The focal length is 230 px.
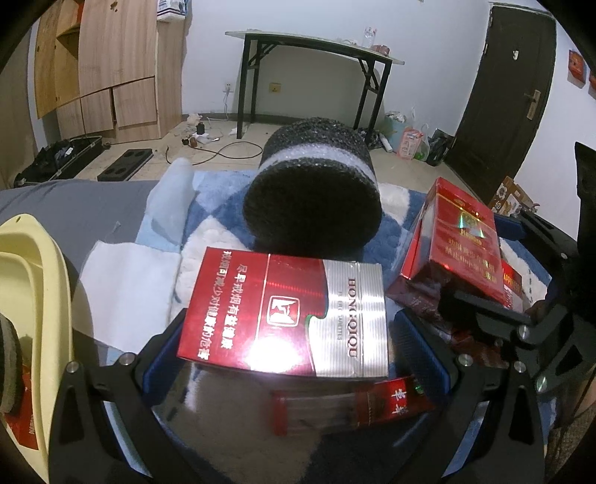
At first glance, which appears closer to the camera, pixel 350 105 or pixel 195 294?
pixel 195 294

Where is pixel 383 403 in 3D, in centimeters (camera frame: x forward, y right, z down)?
(8.3, 4.2, 7.5)

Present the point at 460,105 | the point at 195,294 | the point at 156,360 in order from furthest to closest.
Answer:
1. the point at 460,105
2. the point at 195,294
3. the point at 156,360

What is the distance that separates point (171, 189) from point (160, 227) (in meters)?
0.027

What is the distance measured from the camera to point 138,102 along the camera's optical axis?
1.045 m

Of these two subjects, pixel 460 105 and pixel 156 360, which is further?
pixel 460 105

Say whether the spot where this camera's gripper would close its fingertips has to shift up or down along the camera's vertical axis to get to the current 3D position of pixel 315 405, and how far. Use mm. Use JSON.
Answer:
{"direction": "down", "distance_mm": 39}

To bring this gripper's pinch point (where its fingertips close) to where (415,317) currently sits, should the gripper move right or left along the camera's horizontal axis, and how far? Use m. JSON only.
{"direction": "right", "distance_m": 0.059}

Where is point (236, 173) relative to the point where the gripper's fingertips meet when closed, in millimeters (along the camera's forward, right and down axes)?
(66, -53, -99)

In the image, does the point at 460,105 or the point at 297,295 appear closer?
the point at 297,295

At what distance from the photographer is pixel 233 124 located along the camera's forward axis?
1.593 metres

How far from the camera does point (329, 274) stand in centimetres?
10.1

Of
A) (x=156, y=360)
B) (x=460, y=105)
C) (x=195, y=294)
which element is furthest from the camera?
(x=460, y=105)

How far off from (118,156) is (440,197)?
172.5cm

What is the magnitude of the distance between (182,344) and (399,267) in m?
0.124

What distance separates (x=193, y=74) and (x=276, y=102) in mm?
748

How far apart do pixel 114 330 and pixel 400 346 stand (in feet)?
0.518

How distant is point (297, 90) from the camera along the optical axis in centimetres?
155.8

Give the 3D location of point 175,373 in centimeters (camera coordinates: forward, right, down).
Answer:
(7.6, -5.0, 5.4)

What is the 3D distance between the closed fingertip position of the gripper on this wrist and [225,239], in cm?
6.2

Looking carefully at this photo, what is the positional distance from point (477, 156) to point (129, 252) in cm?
233.5

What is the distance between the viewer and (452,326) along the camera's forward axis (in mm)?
113

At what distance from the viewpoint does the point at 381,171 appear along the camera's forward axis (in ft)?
4.863

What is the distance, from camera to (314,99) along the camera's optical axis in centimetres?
162.7

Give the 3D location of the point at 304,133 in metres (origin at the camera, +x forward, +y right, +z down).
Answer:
(0.108, 0.005, -0.057)

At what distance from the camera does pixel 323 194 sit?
0.331 ft

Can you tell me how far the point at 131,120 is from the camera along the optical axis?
112.8 centimetres
